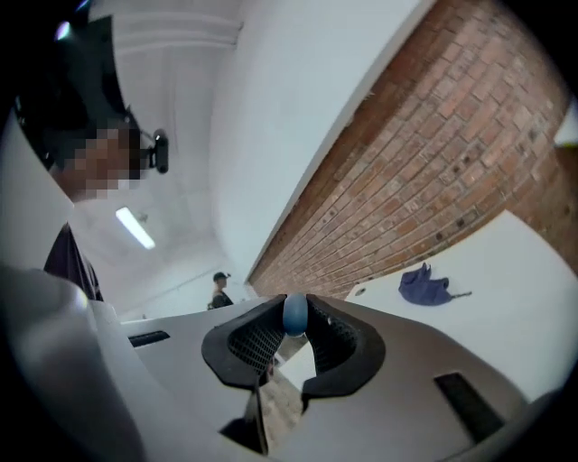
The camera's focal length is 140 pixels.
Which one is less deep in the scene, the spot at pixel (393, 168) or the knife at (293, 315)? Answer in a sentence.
Of the knife at (293, 315) and the spot at pixel (393, 168), the one nearer the lens is the knife at (293, 315).
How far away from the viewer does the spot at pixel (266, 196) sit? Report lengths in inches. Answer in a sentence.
The z-distance from the camera to the spot at pixel (266, 196) is 38.1 in.
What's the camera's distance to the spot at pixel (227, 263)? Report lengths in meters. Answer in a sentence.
The camera is separated from the spot at pixel (227, 263) by 3.131 m.
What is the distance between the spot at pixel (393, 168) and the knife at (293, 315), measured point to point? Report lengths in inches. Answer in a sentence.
Measured point to point, the spot at pixel (393, 168) and the knife at (293, 315) are 25.3 in apart.
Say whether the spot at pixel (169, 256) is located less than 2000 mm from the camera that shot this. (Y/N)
N
